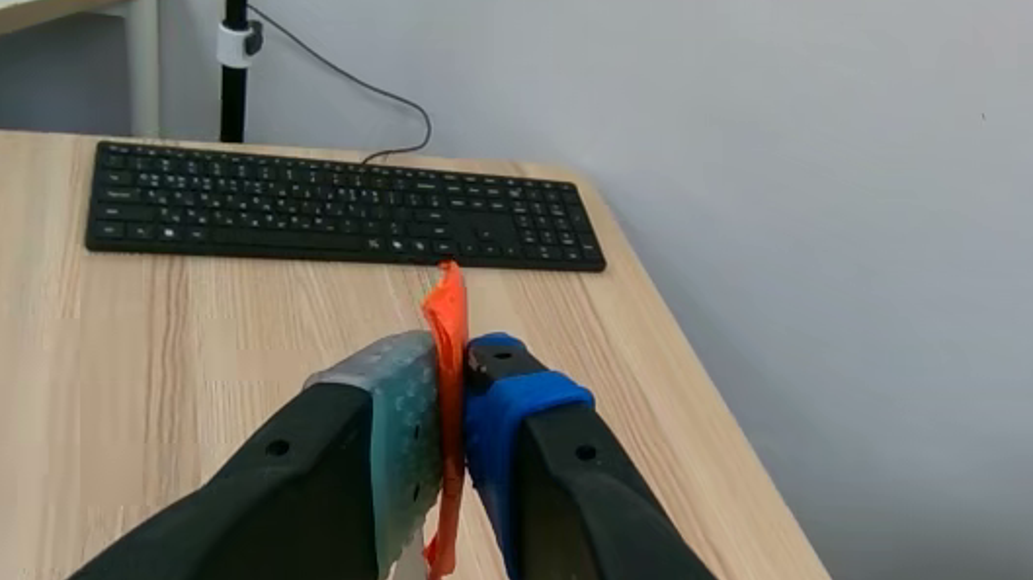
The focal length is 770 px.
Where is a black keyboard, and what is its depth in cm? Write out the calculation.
Pixel: (180, 202)
Endpoints: (92, 196), (587, 217)
Size in pixels = sqrt((587 - 92)**2 + (217 - 196)**2) = 495 px
Actual size ~ 40.5 cm
Distance = focal length * actual size / size in pixels = 770 * 40.5 / 495 = 63.0 cm
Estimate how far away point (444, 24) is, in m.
0.76
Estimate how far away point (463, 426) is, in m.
0.12
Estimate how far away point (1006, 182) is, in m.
0.64
